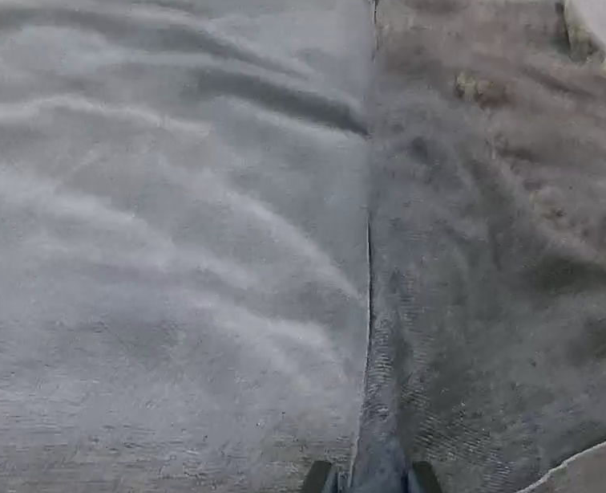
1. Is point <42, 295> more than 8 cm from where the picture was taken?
Yes
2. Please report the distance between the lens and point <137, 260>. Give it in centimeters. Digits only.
21.4
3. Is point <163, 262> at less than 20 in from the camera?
Yes
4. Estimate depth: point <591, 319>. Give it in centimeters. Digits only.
22.2
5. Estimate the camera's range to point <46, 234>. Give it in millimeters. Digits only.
213
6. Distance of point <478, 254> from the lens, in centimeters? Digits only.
22.3
